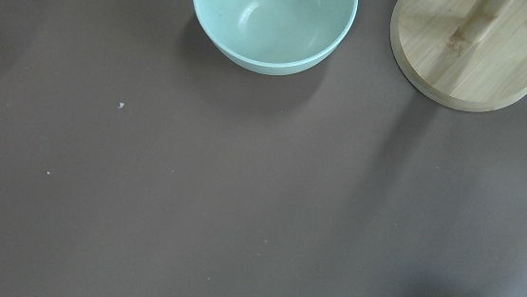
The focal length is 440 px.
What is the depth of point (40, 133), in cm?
37.5
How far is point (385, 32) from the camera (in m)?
0.42
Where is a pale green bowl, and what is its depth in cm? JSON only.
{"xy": [275, 7], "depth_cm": 40.7}
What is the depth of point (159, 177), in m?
0.37
